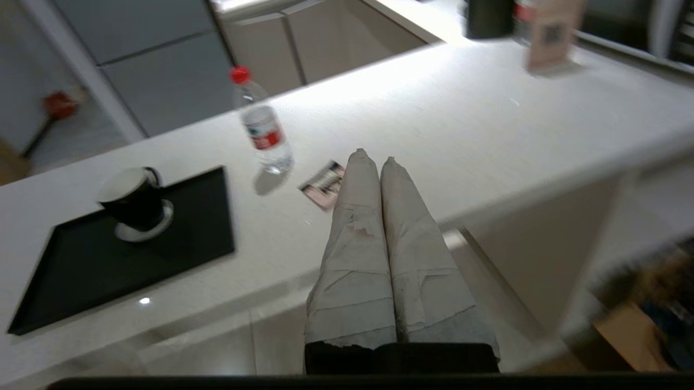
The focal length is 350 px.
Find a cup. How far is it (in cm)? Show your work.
Pixel: (128, 194)
Edges: (126, 169), (134, 229)
Size in the image = sqrt((134 - 126)**2 + (229 - 169)**2) = 61 px
Actual size ~ 10.7 cm
Depth = focal length * actual size / size in the image = 350 * 10.7 / 61 = 61.4 cm
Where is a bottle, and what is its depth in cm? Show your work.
Pixel: (273, 150)
Edges: (244, 125), (274, 112)
Size in the image = sqrt((274 - 244)**2 + (125 - 112)**2) = 33 px
Actual size ~ 5.9 cm
Depth = focal length * actual size / size in the image = 350 * 5.9 / 33 = 62.6 cm
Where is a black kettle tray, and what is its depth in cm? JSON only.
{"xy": [95, 267], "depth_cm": 60.6}
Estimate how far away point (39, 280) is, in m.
0.604
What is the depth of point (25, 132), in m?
2.794
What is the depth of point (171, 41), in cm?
171.8
